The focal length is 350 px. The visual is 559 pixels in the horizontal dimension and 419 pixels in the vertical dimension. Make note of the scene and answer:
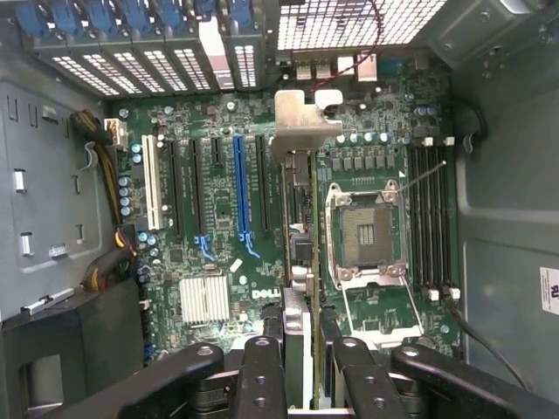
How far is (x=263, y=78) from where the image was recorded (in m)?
0.30

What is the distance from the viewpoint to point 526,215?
0.816 ft

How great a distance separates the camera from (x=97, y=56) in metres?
0.23

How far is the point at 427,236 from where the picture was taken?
1.089 feet

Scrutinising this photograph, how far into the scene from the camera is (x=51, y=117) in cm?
23.9

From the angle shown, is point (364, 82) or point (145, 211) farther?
point (145, 211)

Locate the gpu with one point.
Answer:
(297, 118)

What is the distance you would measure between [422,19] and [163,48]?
0.19m

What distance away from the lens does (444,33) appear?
0.834 feet

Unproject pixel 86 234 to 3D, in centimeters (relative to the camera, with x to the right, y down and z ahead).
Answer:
(-15.5, 1.7, 27.5)

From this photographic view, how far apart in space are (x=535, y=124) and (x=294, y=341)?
9.06 inches

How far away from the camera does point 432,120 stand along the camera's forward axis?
0.33 meters

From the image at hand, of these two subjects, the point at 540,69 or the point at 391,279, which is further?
the point at 391,279

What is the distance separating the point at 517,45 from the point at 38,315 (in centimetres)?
35.3

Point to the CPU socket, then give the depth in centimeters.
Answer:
(366, 230), 32.9 centimeters

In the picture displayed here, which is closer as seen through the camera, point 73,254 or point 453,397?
point 453,397

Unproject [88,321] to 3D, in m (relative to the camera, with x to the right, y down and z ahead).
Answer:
(-0.124, 0.071, 0.223)

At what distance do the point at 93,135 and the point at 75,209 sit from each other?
0.192ft

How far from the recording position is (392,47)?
0.29 m
